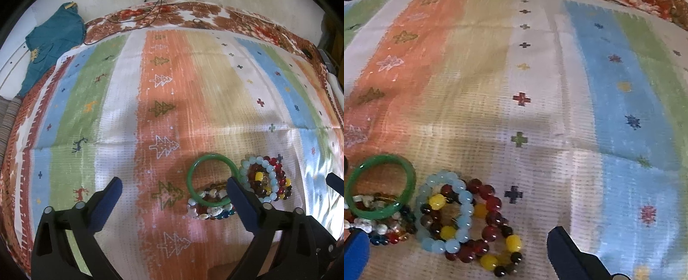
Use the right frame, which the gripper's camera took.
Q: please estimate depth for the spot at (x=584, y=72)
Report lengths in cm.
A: Estimated at 32 cm.
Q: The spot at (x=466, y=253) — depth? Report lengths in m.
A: 0.17 m.
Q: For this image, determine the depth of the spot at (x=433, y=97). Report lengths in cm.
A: 27 cm.
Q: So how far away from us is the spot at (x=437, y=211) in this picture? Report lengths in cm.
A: The depth is 19 cm.
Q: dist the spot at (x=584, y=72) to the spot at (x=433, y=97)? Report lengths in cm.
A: approx 20 cm
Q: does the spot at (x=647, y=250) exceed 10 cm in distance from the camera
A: yep
